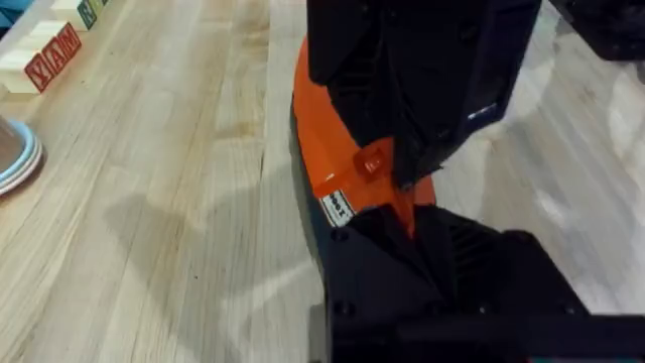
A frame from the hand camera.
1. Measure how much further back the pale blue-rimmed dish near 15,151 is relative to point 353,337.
Roughly 176 mm
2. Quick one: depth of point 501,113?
Roughly 137 mm
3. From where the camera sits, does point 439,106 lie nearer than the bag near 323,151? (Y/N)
Y
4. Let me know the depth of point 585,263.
Roughly 263 mm
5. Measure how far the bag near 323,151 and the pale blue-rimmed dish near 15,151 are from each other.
Roughly 255 mm
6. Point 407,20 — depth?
Roughly 124 mm
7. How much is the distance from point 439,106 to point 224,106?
Roughly 275 mm
